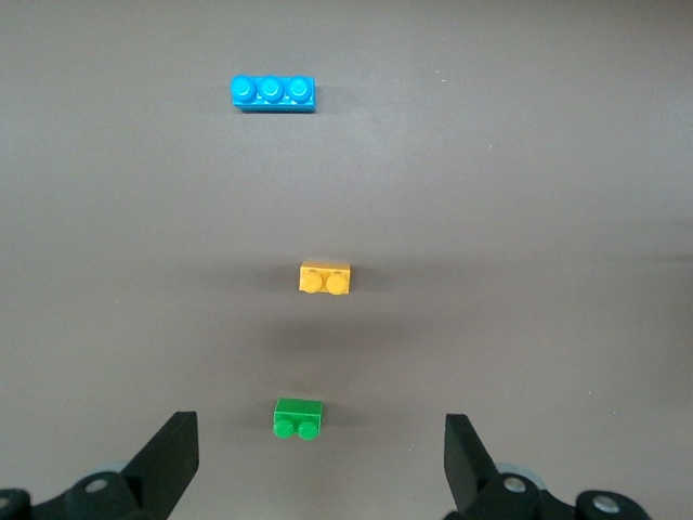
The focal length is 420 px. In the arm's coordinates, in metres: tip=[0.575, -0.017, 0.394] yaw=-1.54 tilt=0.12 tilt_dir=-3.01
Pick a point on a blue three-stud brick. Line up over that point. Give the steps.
Blue three-stud brick: at (253, 92)
Going straight down, the gripper lands at: (337, 247)
Error right in the image ≈ -0.091 m
Error up in the image ≈ 0.190 m
Image right, in the arm's axes = (cos(yaw), sin(yaw)) = (cos(-1.54), sin(-1.54)) = (0.031, -1.000)
Image up, in the arm's axes = (-sin(yaw), cos(yaw)) = (1.000, 0.031)
Move = error right × image right + error up × image up = -0.091 × (0.031, -1.000) + 0.190 × (1.000, 0.031) = (0.187, 0.097) m
Target = tip + move = (0.575, -0.017) + (0.187, 0.097) = (0.762, 0.080) m
Length of the move = √(0.187² + 0.097²) = 0.211 m
Lined up before moving (within 0.02 m)? 0.211 ≥ 0.02, so no
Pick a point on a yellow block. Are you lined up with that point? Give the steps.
Yellow block: at (321, 276)
Going straight down, the gripper lands at: (337, 247)
Error right in the image ≈ -0.022 m
Error up in the image ≈ -0.028 m
Image right, in the arm's axes = (cos(yaw), sin(yaw)) = (cos(-1.54), sin(-1.54)) = (0.031, -1.000)
Image up, in the arm's axes = (-sin(yaw), cos(yaw)) = (1.000, 0.031)
Move = error right × image right + error up × image up = -0.022 × (0.031, -1.000) + (-0.028) × (1.000, 0.031) = (-0.029, 0.021) m
Target = tip + move = (0.575, -0.017) + (-0.029, 0.021) = (0.546, 0.004) m
Length of the move = √((-0.029)² + 0.021²) = 0.036 m
Lined up (within 0.02 m)? 0.036 ≥ 0.02, so no
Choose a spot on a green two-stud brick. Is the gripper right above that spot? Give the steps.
Green two-stud brick: at (297, 416)
Going straight down, the gripper lands at: (337, 247)
Error right in the image ≈ -0.061 m
Error up in the image ≈ -0.222 m
Image right, in the arm's axes = (cos(yaw), sin(yaw)) = (cos(-1.54), sin(-1.54)) = (0.031, -1.000)
Image up, in the arm's axes = (-sin(yaw), cos(yaw)) = (1.000, 0.031)
Move = error right × image right + error up × image up = -0.061 × (0.031, -1.000) + (-0.222) × (1.000, 0.031) = (-0.224, 0.054) m
Target = tip + move = (0.575, -0.017) + (-0.224, 0.054) = (0.351, 0.037) m
Length of the move = √((-0.224)² + 0.054²) = 0.230 m
Lined up (within 0.02 m)? 0.230 ≥ 0.02, so no
